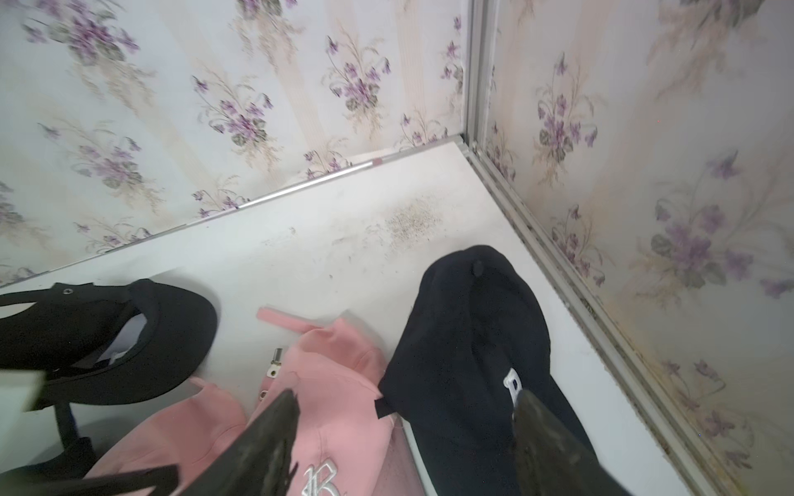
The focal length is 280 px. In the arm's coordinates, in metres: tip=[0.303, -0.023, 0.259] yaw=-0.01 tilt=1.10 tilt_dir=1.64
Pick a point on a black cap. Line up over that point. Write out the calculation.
Black cap: pixel (475, 333)
Spot straight below the gripper: (433, 443)
Error right in the image: about 0.049 m
Error up in the image: about 0.082 m
Image right, in the arm's axes = (cos(yaw), sin(yaw)) = (cos(-0.01), sin(-0.01)) = (1.000, -0.010)
Image up, in the arm's axes = (-sin(yaw), cos(yaw)) = (0.010, 1.000)
Move = error right * image right + error up * image up = 0.049 * (1.000, -0.010) + 0.082 * (0.010, 1.000) = (0.050, 0.082) m
New position = tip + move = (0.303, -0.023) + (0.050, 0.082) = (0.353, 0.059) m
Distance to move = sqrt(0.050^2 + 0.082^2) = 0.096 m
Lined up to begin with (within 0.02 m)? 0.096 >= 0.02, so no
